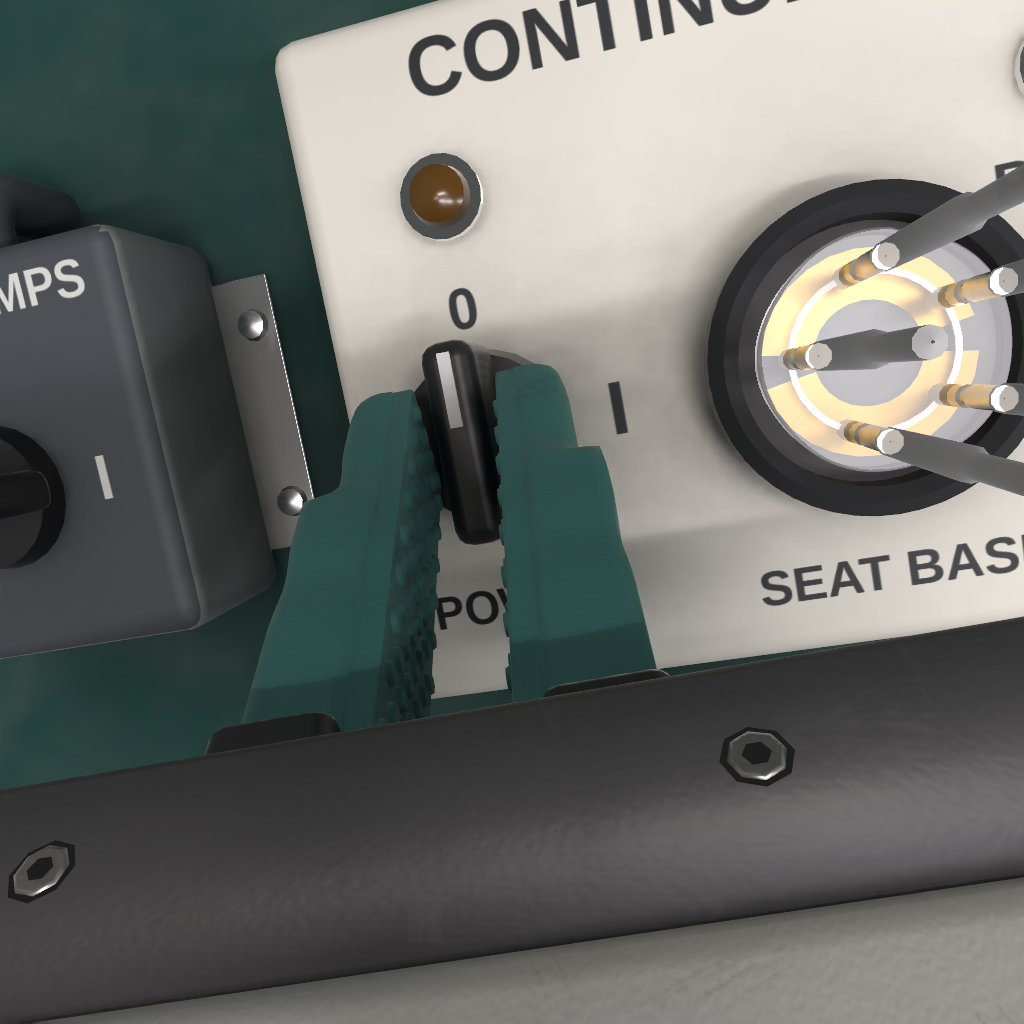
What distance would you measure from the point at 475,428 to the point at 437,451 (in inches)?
0.84

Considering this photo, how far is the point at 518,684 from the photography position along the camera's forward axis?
0.285ft

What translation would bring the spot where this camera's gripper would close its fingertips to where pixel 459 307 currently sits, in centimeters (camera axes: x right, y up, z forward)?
(-0.2, 2.4, 1.4)

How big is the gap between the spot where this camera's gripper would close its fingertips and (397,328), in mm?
30

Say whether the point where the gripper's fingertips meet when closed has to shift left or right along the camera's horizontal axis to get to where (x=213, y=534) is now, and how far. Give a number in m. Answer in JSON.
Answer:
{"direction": "left", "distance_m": 0.062}

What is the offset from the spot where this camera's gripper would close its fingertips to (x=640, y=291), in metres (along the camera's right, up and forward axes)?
(0.031, 0.026, 0.008)

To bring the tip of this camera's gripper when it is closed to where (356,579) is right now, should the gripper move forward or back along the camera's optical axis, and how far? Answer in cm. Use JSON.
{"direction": "back", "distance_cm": 4.7}

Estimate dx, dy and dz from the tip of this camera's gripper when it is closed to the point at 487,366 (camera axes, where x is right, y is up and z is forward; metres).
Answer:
(0.003, 0.011, 0.002)

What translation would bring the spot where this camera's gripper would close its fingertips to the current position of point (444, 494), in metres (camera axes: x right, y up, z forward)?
(-0.005, -0.011, 0.013)

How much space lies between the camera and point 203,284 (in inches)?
8.73

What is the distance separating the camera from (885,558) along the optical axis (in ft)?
0.526

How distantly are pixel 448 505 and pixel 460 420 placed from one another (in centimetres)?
2.6

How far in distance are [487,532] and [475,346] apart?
3.1 cm

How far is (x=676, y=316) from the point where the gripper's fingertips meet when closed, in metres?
0.043

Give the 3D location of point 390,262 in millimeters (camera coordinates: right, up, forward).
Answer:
(-23, 47, 166)

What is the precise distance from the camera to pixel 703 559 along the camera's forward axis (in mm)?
165

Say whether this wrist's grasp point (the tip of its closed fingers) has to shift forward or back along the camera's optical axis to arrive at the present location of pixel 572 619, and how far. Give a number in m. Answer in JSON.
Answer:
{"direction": "back", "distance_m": 0.060}

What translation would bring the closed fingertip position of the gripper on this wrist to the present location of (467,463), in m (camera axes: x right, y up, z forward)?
(0.000, -0.006, -0.007)

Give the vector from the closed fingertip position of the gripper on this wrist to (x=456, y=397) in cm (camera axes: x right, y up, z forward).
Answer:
(-0.1, 0.4, -0.9)

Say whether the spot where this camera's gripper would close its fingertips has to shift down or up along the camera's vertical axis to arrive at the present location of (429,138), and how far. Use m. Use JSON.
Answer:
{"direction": "up", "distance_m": 0.054}
